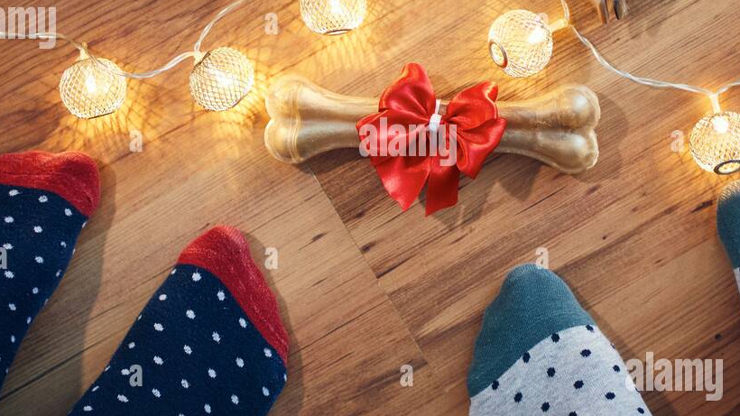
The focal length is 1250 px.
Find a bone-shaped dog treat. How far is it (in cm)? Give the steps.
Pixel: (525, 122)
Opposite edges: (270, 116), (594, 128)
Apparent span = sqrt((594 - 270)^2 + (128 - 116)^2) = 324 px
True span ≈ 17.6 cm
Distance from the camera = focal length * true span / apparent span = 1250 * 17.6 / 324 = 67.9 cm
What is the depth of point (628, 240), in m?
0.70
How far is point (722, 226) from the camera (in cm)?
69.0
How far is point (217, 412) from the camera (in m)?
0.69
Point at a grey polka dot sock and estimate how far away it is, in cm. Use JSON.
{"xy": [559, 408], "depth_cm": 68.8}
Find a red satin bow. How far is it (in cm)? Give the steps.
Pixel: (427, 146)
Opposite edges: (372, 165), (496, 106)
Apparent span = sqrt((496 - 372)^2 + (165 - 106)^2) = 137 px
True span ≈ 7.4 cm
Distance from the camera = focal length * true span / apparent span = 1250 * 7.4 / 137 = 67.5 cm
